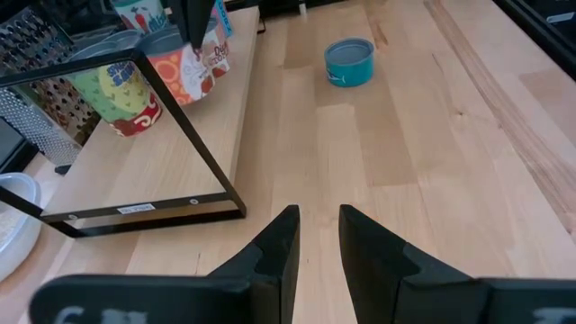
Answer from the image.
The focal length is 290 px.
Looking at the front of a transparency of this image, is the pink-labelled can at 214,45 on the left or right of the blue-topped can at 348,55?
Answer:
left
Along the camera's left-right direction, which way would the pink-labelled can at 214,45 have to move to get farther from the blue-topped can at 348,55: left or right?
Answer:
left
